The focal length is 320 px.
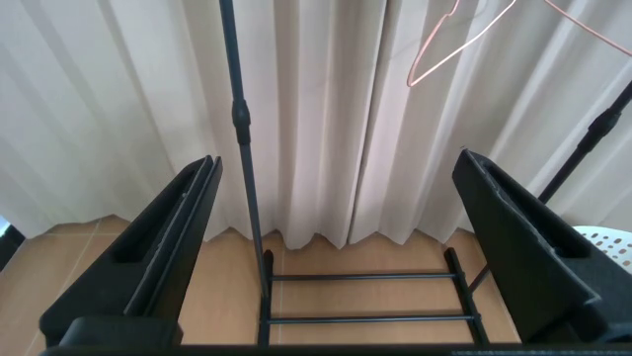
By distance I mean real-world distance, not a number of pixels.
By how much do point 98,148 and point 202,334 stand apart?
73.4 centimetres

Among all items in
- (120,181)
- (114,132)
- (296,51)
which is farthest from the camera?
(120,181)

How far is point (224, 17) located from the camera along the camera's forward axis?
483mm

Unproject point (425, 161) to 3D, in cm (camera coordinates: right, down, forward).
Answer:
(35.9, -5.5, 103.7)

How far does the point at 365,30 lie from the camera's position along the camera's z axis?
0.740 m

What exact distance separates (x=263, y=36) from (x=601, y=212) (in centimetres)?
149.0

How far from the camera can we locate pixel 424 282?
1.289m

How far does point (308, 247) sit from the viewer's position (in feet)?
4.576

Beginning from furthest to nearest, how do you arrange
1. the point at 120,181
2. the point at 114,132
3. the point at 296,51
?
1. the point at 120,181
2. the point at 114,132
3. the point at 296,51

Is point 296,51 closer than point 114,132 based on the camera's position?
Yes

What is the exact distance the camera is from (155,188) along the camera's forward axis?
1.200 m

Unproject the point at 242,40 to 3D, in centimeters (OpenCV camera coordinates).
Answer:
(-16.8, -33.0, 76.7)

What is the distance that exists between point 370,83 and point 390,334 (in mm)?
868

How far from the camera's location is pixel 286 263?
4.387ft

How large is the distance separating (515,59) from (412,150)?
1.202 feet

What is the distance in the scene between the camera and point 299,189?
1111mm

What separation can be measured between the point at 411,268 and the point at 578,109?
79.0 centimetres

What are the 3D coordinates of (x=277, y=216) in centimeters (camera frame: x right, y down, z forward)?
(-13.8, 14.6, 127.3)

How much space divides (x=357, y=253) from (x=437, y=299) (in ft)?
1.159

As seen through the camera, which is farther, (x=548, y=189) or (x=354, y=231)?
(x=354, y=231)

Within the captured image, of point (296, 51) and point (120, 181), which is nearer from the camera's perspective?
point (296, 51)

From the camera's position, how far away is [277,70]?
835mm

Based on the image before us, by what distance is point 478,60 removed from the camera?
87.5 cm
